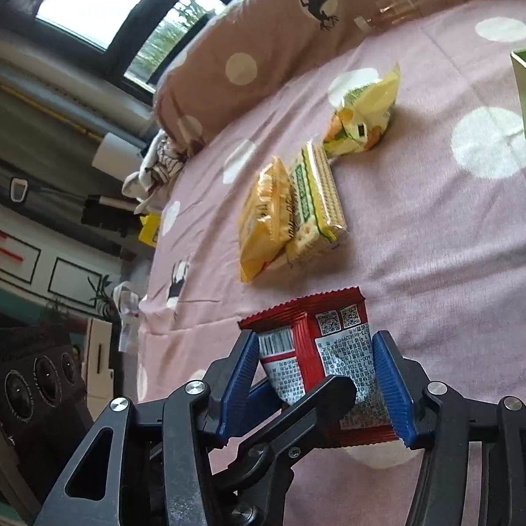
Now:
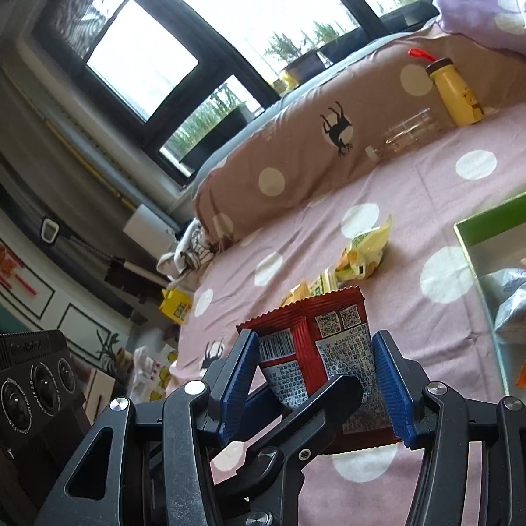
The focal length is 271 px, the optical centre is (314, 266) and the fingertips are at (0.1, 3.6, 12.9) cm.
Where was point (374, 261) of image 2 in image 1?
[379, 126]
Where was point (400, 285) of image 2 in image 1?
[421, 154]
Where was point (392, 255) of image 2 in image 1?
[403, 118]
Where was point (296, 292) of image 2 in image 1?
[268, 173]
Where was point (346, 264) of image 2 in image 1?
[338, 130]
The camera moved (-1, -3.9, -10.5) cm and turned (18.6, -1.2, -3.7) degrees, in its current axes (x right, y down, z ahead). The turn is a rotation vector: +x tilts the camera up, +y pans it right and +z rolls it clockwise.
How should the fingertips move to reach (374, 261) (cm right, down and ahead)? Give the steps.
Match in image 1: (379, 126)
Lens distortion: too large to triangulate
Estimated depth ≈ 33.5 cm
Right of the camera ≈ 7.6 cm
Down from the camera ≈ -0.6 cm
From the fingertips = (right, down, depth) - fingertips = (7.6, -0.6, 33.5) - (0.1, 3.6, 12.9) = (7.5, -4.2, 20.6) cm
Would closing now pinch that exact spot? no
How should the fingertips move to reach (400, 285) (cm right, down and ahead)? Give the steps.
Match in image 1: (421, 154)
Lens distortion: too large to triangulate
Estimated depth ≈ 30.2 cm
Right of the camera ≈ 10.0 cm
Down from the camera ≈ 2.1 cm
From the fingertips = (right, down, depth) - fingertips = (10.0, 2.1, 30.2) - (0.1, 3.6, 12.9) = (9.9, -1.5, 17.3) cm
Would closing now pinch that exact spot? no
